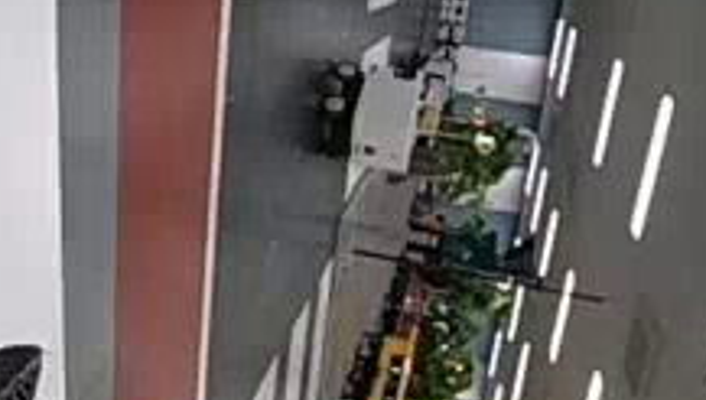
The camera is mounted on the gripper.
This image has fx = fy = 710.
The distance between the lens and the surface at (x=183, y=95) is two hundred sixty-eight centimetres.
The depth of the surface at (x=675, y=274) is five hundred thirty-one centimetres.
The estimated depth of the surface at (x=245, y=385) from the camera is four hundred forty-four centimetres.
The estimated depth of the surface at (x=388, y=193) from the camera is nine hundred fifteen centimetres.
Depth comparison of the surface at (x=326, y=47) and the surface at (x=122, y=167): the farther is the surface at (x=326, y=47).
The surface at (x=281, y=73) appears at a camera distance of four hundred one centimetres.
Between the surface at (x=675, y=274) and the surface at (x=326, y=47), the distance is three hundred six centimetres.
